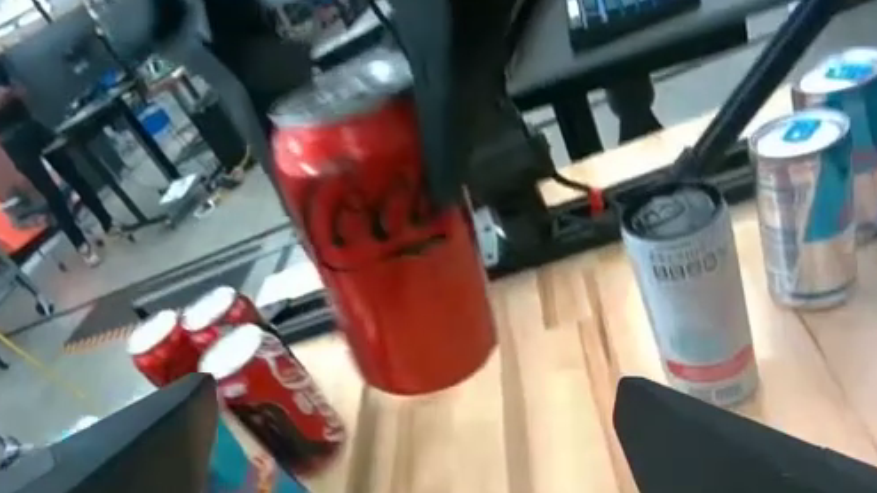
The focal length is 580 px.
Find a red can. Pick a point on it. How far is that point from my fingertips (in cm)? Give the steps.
Where the fingertips would meet: pixel (418, 400), depth ≈ 11.0 cm
Red can: pixel (272, 394), depth ≈ 42.0 cm
Forward = object depth − fingertip depth = 42.0 − 11.0 = 31.0 cm
Right of the fingertips ≈ -7.8 cm
Down from the fingertips ≈ 5.0 cm
Distance = √(forward² + right² + down²) = √(31.0² + (-7.8)² + 5.0²) = 32.4 cm
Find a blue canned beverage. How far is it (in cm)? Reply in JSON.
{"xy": [799, 146], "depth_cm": 35.3}
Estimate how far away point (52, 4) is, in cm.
460.8
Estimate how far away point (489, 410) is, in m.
0.491
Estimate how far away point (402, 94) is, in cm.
18.1
